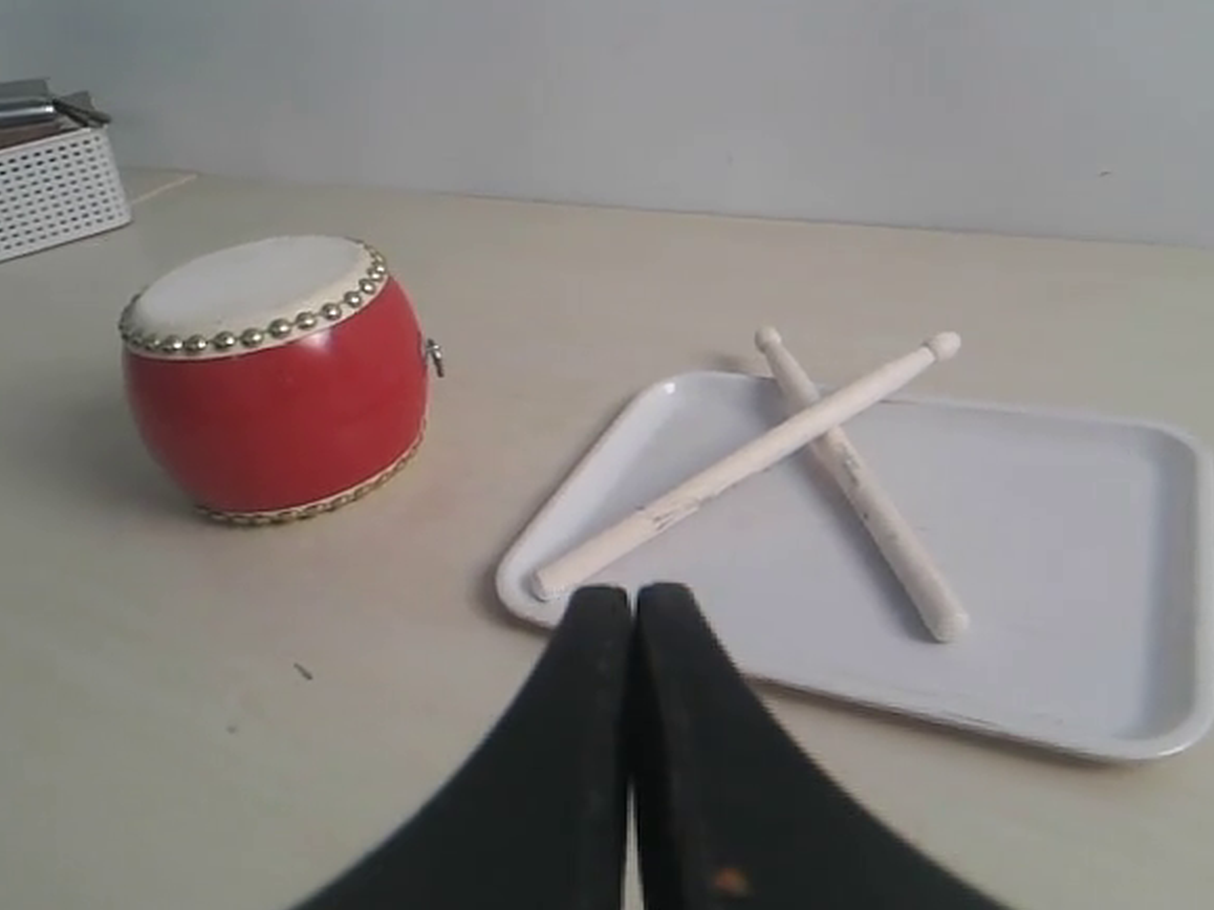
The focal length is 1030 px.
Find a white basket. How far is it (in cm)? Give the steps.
Location: (47, 193)
Opposite edges: (18, 145), (45, 248)
Apparent size = √((45 - 18)² + (248 - 145)²) = 106 px
Real size ≈ 9.0 cm
Distance from the camera = focal length × real size / apparent size = 1030 × 9.0 / 106 = 87.5 cm
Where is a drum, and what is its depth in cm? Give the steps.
Location: (279, 357)
Opposite edges: (145, 443), (412, 310)
Apparent size = √((412 - 145)² + (443 - 310)²) = 298 px
Real size ≈ 13.2 cm
Distance from the camera = focal length × real size / apparent size = 1030 × 13.2 / 298 = 45.6 cm
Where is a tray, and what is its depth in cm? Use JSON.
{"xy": [1068, 521], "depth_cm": 42.4}
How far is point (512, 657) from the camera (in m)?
0.400
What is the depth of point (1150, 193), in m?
0.613
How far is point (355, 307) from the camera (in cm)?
46.4
